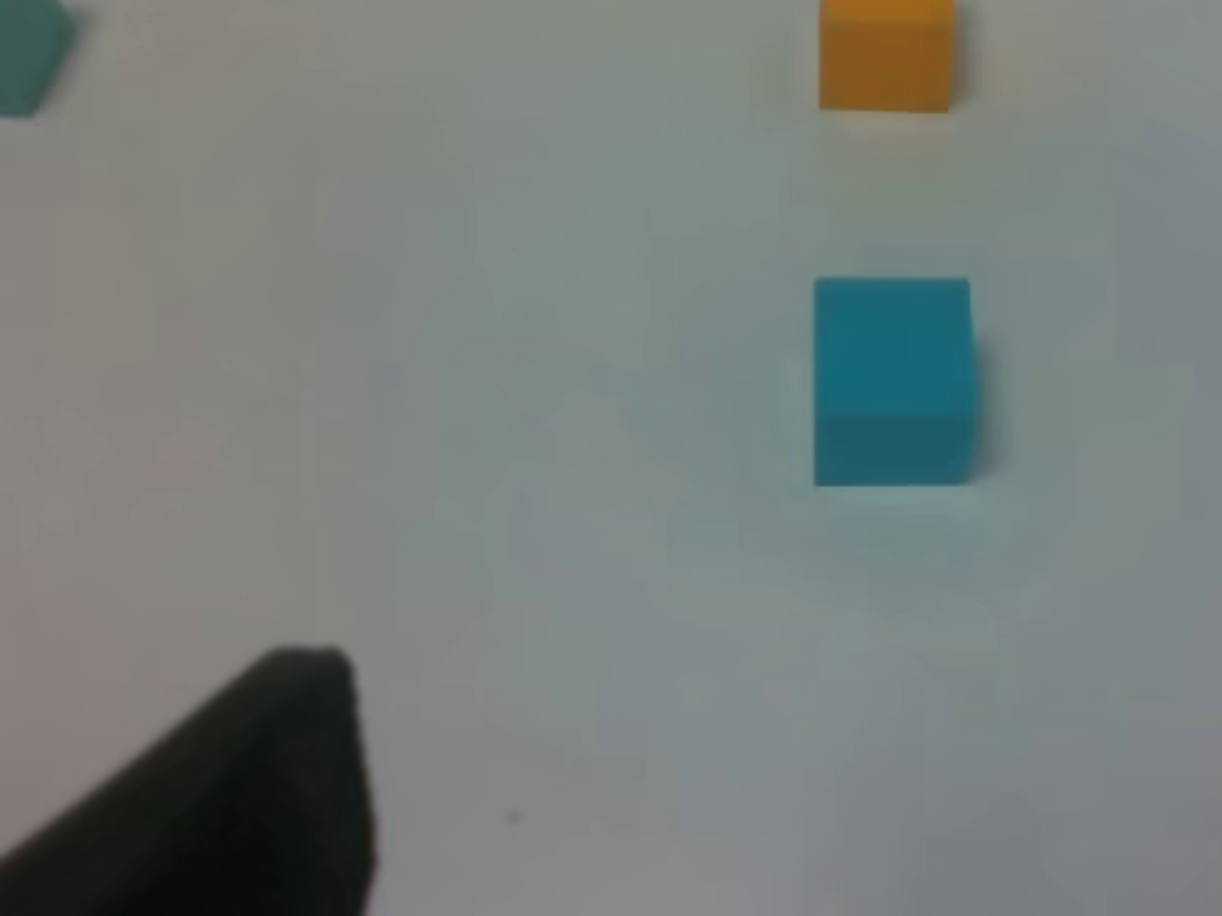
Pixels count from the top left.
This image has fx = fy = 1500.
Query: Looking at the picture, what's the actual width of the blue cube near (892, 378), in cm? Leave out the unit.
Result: 4.0
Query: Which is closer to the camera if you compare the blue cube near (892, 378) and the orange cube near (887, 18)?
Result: blue cube
